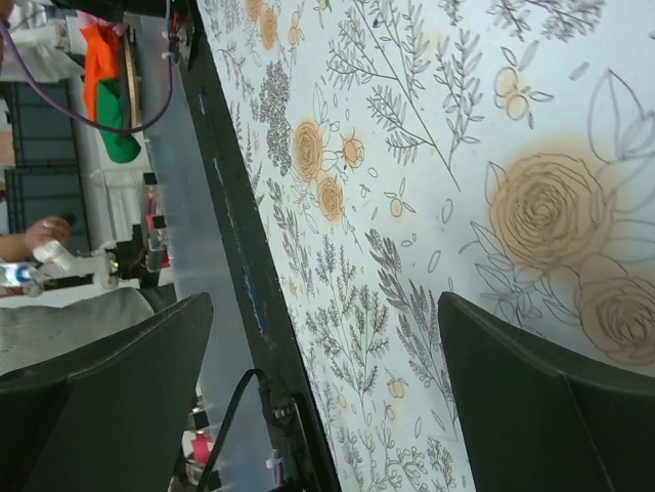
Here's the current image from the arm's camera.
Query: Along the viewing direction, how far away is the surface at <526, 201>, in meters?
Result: about 0.142 m
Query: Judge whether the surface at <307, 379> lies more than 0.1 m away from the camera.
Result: yes
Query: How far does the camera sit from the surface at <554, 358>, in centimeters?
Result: about 8.6 cm
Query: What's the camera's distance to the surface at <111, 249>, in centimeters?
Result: about 112.8 cm
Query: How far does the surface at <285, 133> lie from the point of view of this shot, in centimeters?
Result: about 30.0 cm
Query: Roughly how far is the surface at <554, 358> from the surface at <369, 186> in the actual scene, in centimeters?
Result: about 14.7 cm
